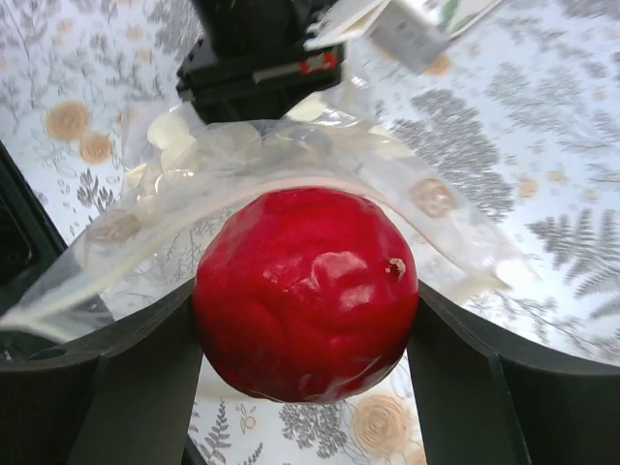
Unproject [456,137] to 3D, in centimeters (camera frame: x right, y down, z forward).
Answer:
(12.5, -8.5, 32.5)

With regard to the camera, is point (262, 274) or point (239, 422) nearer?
point (262, 274)

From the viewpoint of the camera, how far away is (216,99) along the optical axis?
234 mm

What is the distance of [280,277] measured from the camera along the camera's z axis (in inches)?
3.92

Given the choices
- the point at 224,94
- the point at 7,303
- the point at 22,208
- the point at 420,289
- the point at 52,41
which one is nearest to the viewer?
the point at 420,289

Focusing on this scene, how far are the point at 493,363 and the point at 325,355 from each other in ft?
0.141

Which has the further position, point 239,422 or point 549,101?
point 549,101

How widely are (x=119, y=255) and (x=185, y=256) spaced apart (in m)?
0.075

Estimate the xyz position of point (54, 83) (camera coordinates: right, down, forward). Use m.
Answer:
(-0.234, -0.140, 0.344)

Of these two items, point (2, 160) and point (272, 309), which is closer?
point (272, 309)

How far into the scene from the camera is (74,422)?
61mm

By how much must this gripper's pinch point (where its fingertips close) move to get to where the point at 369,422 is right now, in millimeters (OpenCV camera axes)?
(42, 110, 113)

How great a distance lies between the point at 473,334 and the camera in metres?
0.088

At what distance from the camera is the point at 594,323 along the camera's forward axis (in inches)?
11.02

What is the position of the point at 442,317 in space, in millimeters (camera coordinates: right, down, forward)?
(35, 21, 100)

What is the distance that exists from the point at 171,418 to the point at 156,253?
0.713 feet

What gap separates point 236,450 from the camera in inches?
10.16

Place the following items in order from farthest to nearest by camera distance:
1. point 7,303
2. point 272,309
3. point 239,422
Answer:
point 7,303
point 239,422
point 272,309

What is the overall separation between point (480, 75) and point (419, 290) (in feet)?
0.974

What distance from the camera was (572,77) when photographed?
0.341m

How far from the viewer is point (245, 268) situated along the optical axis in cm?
10.4

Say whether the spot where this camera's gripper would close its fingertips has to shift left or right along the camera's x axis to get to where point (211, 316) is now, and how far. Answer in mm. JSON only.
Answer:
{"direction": "left", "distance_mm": 27}

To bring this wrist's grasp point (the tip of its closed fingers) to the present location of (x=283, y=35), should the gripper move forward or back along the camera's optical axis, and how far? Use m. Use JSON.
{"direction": "forward", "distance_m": 0.060}

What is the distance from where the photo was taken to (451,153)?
320 millimetres

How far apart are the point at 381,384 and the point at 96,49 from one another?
0.386 meters

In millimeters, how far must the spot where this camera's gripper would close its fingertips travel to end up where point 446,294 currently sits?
174

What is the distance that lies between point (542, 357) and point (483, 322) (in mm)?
25
